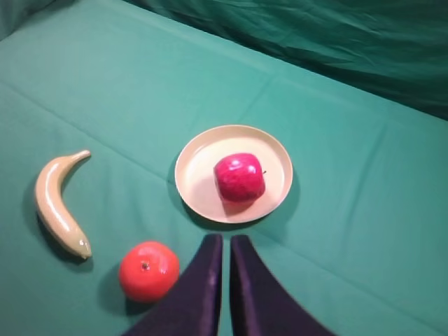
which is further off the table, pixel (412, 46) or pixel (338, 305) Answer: pixel (412, 46)
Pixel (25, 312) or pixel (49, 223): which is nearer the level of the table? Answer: pixel (25, 312)
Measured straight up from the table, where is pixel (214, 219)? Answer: 2 centimeters
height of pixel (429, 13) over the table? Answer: 15 centimeters
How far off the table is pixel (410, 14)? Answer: 14 centimeters
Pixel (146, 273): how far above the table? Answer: 5 centimeters
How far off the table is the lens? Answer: 48 centimeters
